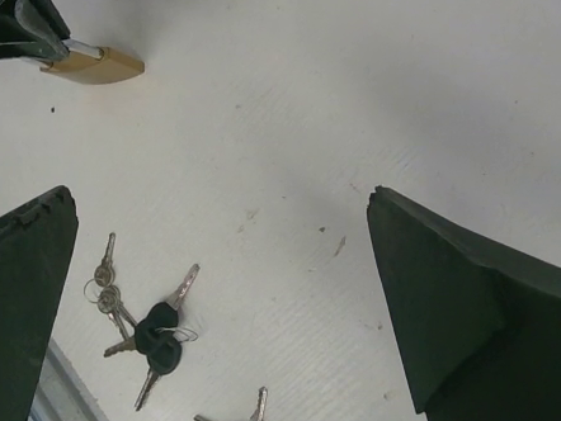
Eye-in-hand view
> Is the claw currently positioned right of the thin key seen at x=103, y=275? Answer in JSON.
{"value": true}
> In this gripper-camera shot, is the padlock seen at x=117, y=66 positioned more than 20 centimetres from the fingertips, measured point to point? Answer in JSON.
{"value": true}
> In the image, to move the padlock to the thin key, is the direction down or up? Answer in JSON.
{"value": "down"}
